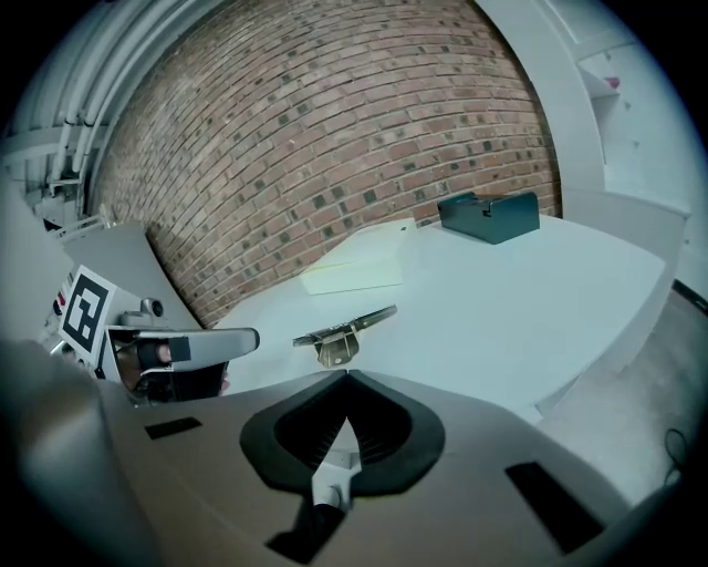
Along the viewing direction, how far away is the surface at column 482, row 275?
It's about 21.0 centimetres away.
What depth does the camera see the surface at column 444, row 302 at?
Close to 20.3 centimetres.
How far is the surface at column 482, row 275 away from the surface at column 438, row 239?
Just about 21.9 centimetres.
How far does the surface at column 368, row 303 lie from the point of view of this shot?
Close to 27.9 centimetres.
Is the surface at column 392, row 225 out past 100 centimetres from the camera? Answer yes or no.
No.
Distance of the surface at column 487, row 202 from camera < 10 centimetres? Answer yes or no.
No.
